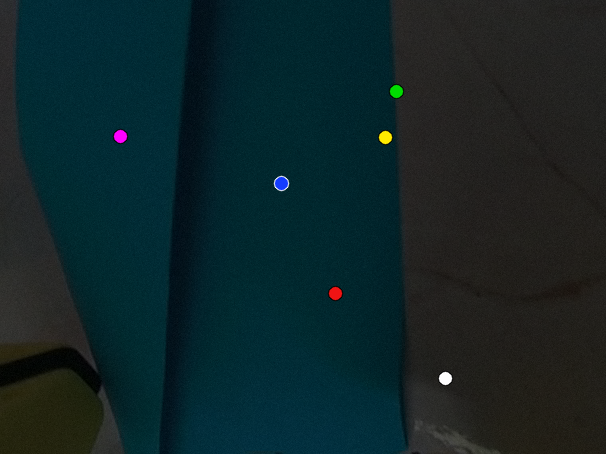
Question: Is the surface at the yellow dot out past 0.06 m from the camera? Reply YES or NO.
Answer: YES

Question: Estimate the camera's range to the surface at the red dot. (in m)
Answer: 0.100

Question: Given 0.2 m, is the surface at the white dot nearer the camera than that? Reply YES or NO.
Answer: YES

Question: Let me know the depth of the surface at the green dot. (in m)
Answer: 0.078

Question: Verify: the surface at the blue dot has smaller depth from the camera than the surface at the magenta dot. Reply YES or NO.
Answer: YES

